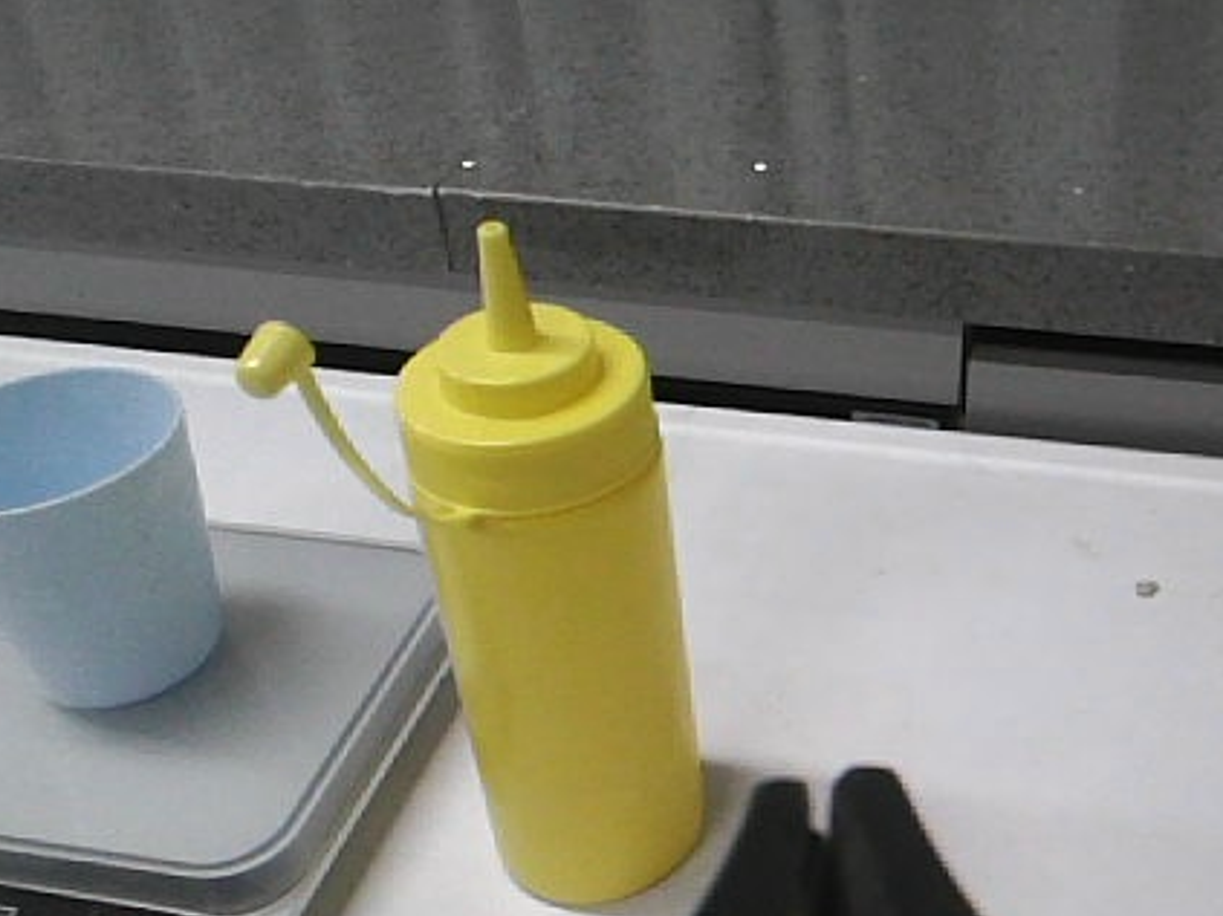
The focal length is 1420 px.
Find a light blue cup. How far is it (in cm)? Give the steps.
Location: (27, 478)
Opposite edges: (29, 380), (95, 706)
Size in the image = √((95 − 29)² + (706 − 380)²) = 333 px
Actual size ≈ 10.0 cm
Depth = focal length × actual size ÷ size in the image = 1420 × 10.0 ÷ 333 = 42.6 cm
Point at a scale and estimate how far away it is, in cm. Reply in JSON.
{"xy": [117, 868], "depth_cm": 39.3}
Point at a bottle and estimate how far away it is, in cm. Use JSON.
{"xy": [533, 455], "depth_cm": 32.3}
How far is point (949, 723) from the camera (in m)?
0.472
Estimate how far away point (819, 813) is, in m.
0.378
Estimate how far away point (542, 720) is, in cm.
37.2
